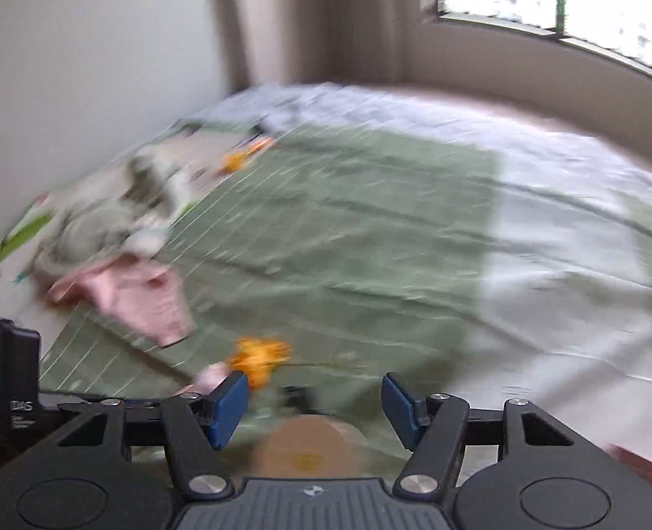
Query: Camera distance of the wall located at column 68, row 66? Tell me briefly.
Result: The wall located at column 68, row 66 lies at roughly 794 millimetres from the camera.
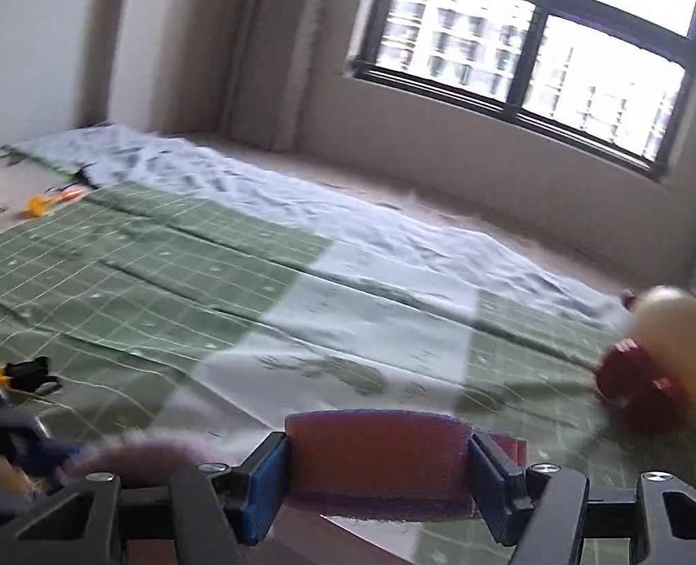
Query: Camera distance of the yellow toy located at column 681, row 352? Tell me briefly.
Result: The yellow toy located at column 681, row 352 lies at roughly 624 millimetres from the camera.
